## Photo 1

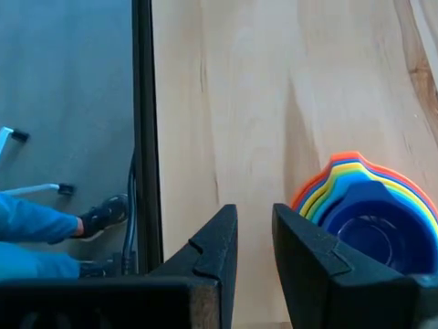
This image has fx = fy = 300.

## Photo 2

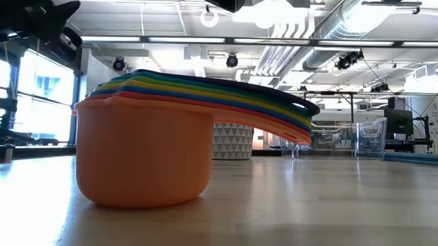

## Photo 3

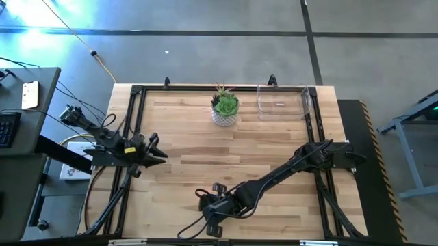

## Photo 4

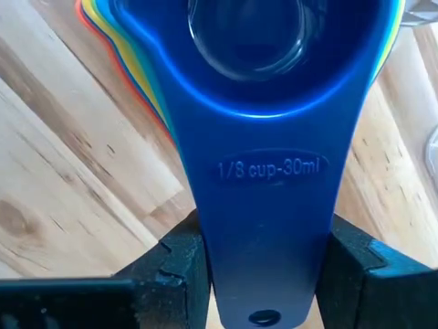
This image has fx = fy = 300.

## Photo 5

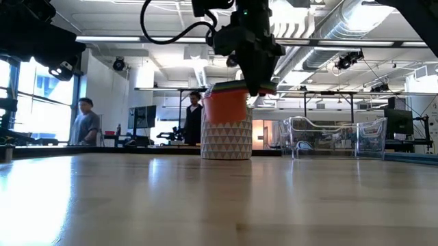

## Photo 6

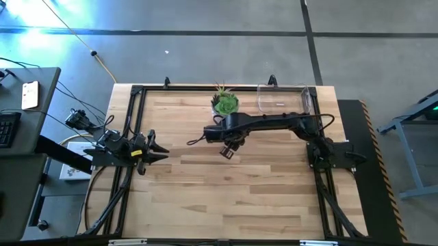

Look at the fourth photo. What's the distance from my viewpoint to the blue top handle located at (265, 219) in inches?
The estimated depth of the blue top handle located at (265, 219) from the camera is 3.0 inches.
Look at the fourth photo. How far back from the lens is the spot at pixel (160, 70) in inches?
From where the picture was taken, the spot at pixel (160, 70) is about 2.5 inches away.
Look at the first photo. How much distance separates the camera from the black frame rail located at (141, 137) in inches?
The black frame rail located at (141, 137) is at a depth of 10.8 inches.
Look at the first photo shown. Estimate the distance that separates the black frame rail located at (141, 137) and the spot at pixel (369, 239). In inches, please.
The actual distance between the black frame rail located at (141, 137) and the spot at pixel (369, 239) is close to 8.0 inches.
